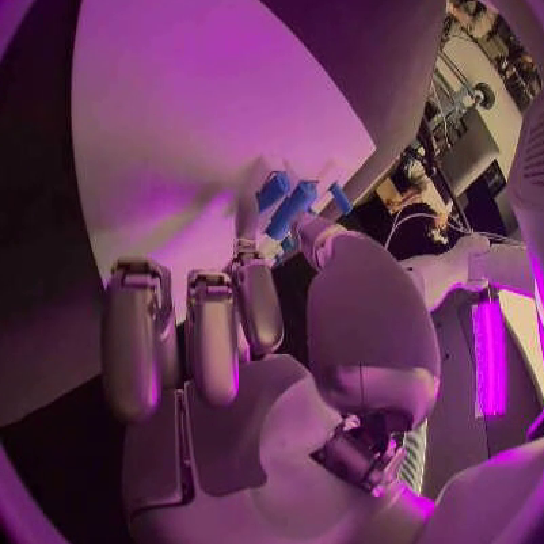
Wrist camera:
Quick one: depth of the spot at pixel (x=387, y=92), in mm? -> 139 mm.
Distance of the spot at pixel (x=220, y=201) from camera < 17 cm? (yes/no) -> yes
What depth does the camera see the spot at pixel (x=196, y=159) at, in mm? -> Around 86 mm.
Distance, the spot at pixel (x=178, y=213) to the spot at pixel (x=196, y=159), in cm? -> 3.6 cm or so.
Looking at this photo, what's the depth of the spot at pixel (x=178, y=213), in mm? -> The camera is 109 mm from the spot at pixel (x=178, y=213).
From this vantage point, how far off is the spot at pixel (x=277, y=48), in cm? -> 5.9 cm from the camera.
